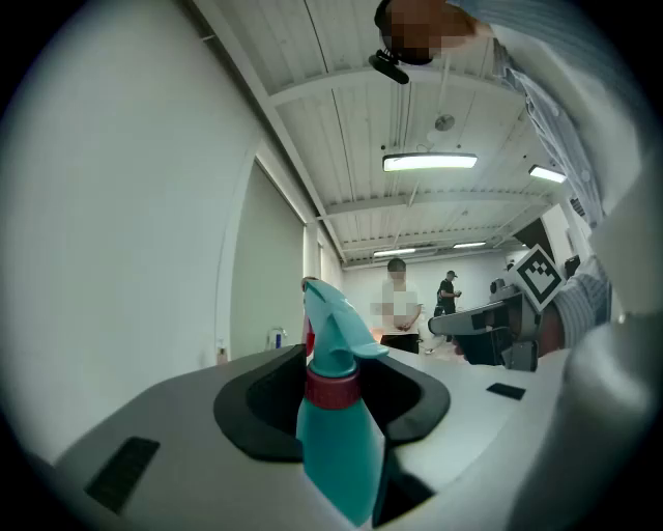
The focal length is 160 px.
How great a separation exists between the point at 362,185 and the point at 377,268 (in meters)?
2.907

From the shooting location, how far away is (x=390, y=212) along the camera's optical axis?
3.014 meters

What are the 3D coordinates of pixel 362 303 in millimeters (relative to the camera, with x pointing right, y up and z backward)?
(929, -1133, -4643)

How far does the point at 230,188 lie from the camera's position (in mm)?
805

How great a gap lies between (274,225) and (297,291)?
3.121ft

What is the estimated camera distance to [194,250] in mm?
564

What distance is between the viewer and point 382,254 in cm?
446.0

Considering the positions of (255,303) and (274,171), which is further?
(274,171)

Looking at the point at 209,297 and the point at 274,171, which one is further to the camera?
the point at 274,171

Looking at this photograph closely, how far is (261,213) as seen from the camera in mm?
1438

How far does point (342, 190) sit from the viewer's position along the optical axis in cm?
242.0

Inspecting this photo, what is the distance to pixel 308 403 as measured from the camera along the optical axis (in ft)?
0.260

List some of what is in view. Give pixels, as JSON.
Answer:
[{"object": "spray bottle", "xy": [337, 425]}]

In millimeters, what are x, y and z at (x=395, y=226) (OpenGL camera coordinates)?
(1560, 975, -3614)

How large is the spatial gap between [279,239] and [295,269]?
54.2 centimetres

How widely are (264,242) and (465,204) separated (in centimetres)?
391.1

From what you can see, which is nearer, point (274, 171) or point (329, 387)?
point (329, 387)

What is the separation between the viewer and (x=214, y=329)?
61.2 centimetres
